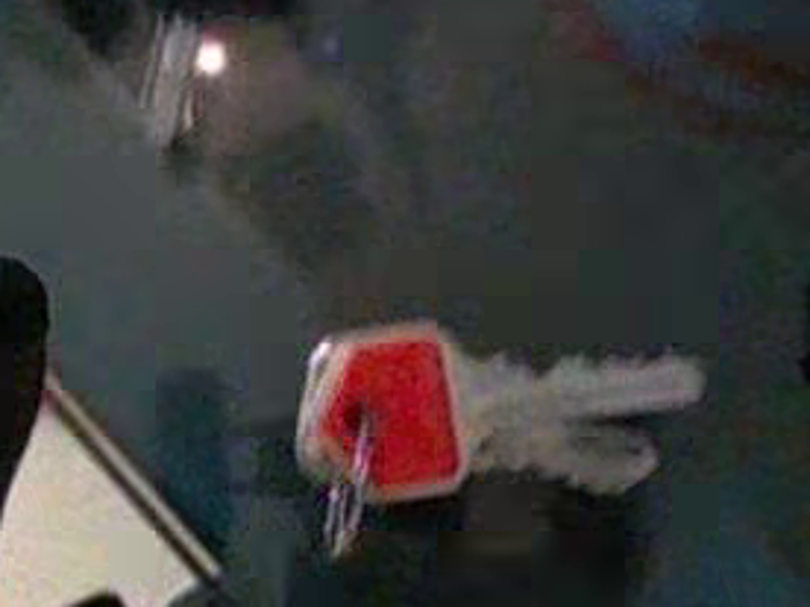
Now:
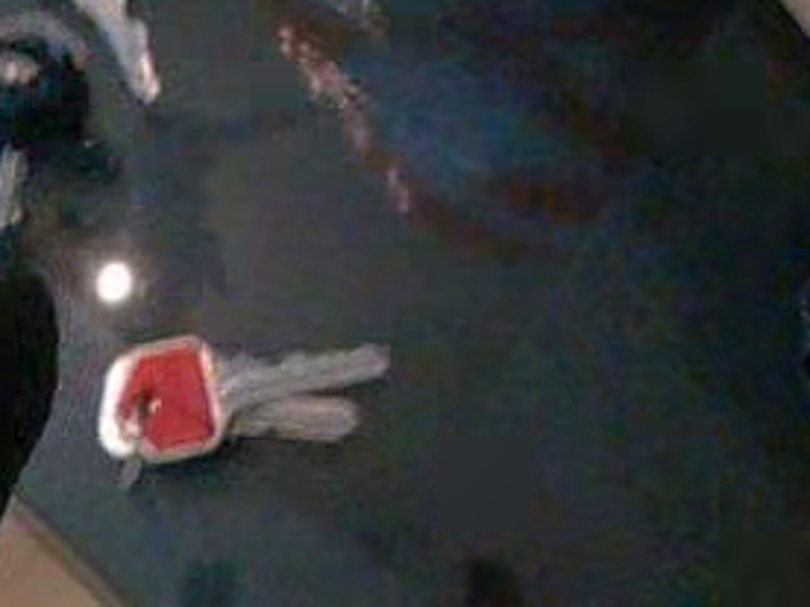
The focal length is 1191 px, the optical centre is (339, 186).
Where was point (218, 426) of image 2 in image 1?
[464, 460]
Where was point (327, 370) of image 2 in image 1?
[612, 391]
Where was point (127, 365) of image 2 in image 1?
[339, 356]
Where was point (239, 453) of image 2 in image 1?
[480, 486]
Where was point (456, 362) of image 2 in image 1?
[792, 392]
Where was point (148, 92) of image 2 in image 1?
out of view
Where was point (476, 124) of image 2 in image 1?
out of view
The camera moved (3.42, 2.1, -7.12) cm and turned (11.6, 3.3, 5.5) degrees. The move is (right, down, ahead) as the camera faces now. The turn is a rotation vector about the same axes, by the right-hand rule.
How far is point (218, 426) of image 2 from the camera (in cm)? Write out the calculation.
In image 1: (464, 460)
Lens distortion: small
Without the rotation = (464, 460) rotated by (-11.6, -3.3, -5.5) degrees = (441, 716)
Parallax in y = 716 - 426 = 290 px
Pixels from centre = 716 - 186 = 530 px
Depth = (focal length * move down - pixels from centre * move ahead) / parallax = (1191 * 2.1 - 530 * (-7.12)) / 290 = (2501.1 - (-3773.6)) / 290 = 6274.7 / 290 = 21.6 cm
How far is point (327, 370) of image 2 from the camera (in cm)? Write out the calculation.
In image 1: (612, 391)
Lens distortion: small
Without the rotation = (612, 391) rotated by (-11.6, -3.3, -5.5) degrees = (585, 622)
Parallax in x = 585 - 327 = 258 px
Pixels from centre = 585 - 339 = 246 px
Depth = (focal length * move right - pixels from centre * move ahead) / parallax = (1191 * 3.42 - 246 * (-7.12)) / 258 = (4073.22 - (-1751.52)) / 258 = 5824.74 / 258 = 22.6 cm
